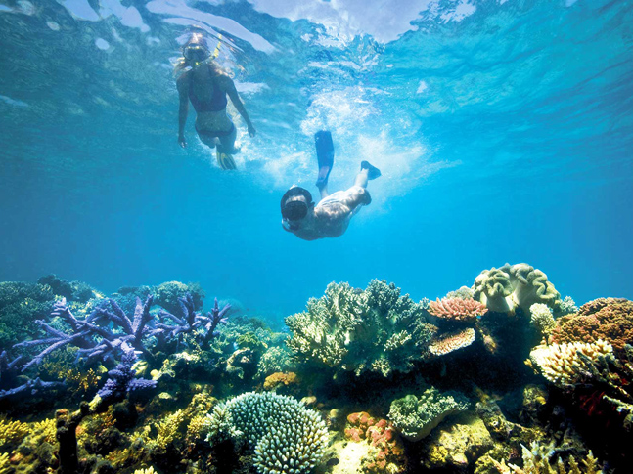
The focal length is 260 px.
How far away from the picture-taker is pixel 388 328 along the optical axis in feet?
14.2

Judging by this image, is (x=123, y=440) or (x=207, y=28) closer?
(x=123, y=440)

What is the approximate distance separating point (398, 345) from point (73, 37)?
19.0 m

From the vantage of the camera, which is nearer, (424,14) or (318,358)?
(318,358)

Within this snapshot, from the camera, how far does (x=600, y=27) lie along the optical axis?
485 inches

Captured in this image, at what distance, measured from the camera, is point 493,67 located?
15193 mm

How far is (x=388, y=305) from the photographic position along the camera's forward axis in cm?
443

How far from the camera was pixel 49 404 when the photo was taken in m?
4.98

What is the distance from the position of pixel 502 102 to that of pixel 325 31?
14980 mm

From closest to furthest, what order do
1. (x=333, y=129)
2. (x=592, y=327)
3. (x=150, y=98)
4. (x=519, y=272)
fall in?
(x=592, y=327) → (x=519, y=272) → (x=150, y=98) → (x=333, y=129)

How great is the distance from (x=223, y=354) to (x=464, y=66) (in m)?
18.9

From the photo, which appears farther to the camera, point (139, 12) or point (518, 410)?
point (139, 12)

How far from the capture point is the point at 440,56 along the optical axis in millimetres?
14091

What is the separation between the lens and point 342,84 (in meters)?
16.3

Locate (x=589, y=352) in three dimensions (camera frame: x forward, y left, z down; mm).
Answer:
(2943, -3261, 1375)

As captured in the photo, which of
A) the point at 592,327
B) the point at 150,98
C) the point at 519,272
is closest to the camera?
the point at 592,327

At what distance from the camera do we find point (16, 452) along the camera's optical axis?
11.7 ft

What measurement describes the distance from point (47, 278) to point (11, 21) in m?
11.5

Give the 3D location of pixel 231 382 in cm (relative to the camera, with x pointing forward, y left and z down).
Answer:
(536, 165, 288)

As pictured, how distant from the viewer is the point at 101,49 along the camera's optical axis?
13.9 meters

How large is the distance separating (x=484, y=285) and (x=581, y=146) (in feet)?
115

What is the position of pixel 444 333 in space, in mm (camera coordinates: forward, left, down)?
(4534, -2284, 1711)

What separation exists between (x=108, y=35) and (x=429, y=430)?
18870 mm
